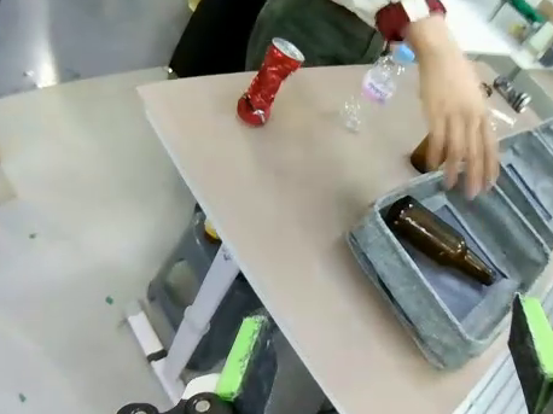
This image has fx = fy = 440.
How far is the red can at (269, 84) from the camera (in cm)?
64.0
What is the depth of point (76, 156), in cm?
146.1
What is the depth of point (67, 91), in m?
1.621
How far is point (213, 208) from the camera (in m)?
0.517
